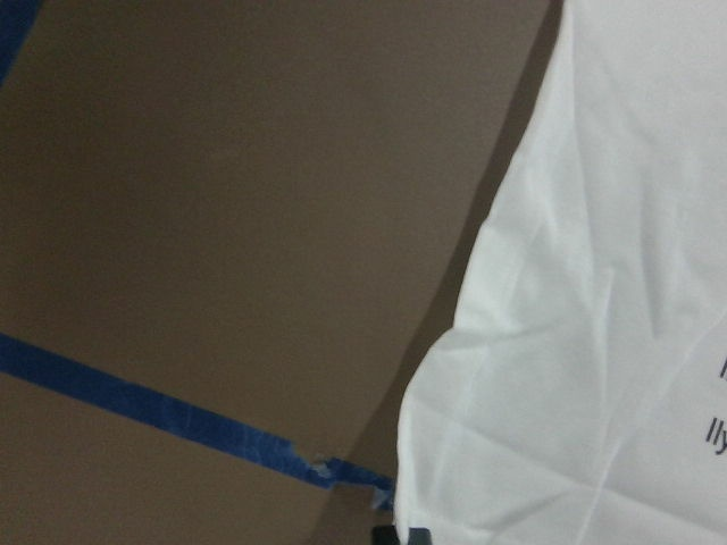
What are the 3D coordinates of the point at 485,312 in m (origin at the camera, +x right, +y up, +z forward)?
(0.040, -0.012, 0.176)

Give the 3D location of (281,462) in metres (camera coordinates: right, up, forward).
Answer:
(-0.026, -0.058, 0.164)

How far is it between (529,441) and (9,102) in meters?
0.19

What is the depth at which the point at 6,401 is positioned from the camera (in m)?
0.15

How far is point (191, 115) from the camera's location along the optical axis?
0.16 metres

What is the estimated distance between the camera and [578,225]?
0.596ft

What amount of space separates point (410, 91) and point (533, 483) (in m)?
0.14

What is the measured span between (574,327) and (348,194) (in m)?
0.09

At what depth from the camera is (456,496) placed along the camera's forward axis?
0.570ft

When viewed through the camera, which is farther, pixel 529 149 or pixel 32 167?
pixel 529 149

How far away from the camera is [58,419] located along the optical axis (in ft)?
0.50

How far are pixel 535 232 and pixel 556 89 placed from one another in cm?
4.9

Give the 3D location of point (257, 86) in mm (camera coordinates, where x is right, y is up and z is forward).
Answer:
(-33, 58, 162)

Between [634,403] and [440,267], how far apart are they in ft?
0.29

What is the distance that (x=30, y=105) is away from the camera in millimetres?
150

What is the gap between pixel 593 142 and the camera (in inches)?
7.20

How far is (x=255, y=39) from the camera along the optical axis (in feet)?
0.53

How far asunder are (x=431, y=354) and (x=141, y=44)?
0.425 feet

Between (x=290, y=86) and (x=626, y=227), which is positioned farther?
(x=626, y=227)

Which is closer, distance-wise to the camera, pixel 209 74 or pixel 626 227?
pixel 209 74

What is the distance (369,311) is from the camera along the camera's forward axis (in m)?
0.17
